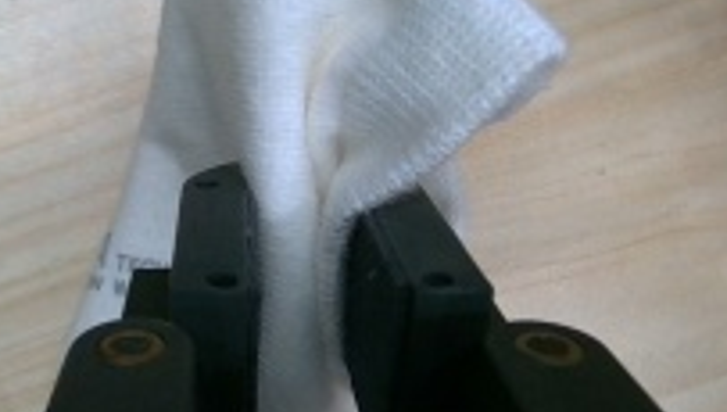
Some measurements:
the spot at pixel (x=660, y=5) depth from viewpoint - 160 mm
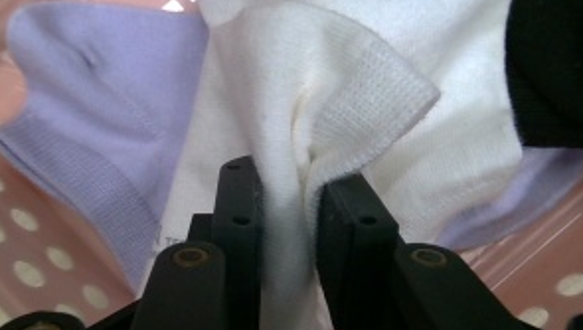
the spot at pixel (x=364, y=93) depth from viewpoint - 98 mm
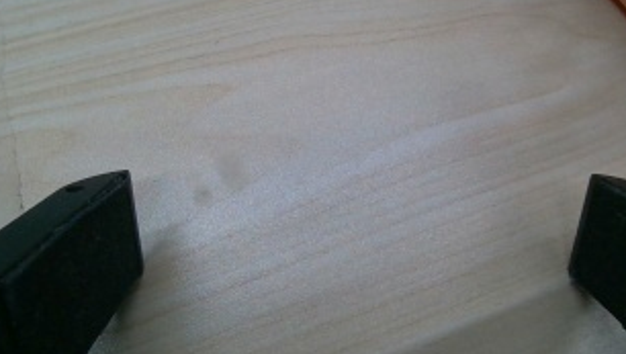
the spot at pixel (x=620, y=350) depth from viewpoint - 87 mm
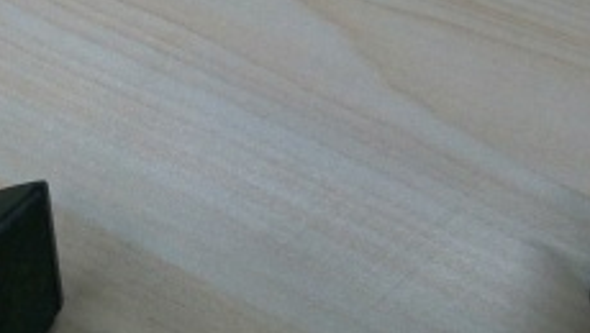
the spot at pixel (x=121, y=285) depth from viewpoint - 131 mm
